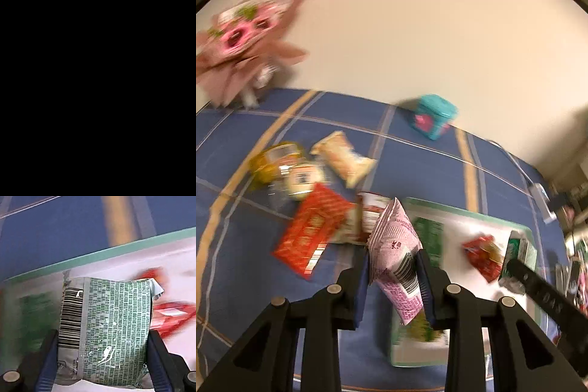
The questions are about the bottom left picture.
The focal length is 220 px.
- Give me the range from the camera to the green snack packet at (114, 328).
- Close to 11.4 cm.
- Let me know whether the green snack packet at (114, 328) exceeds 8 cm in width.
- no
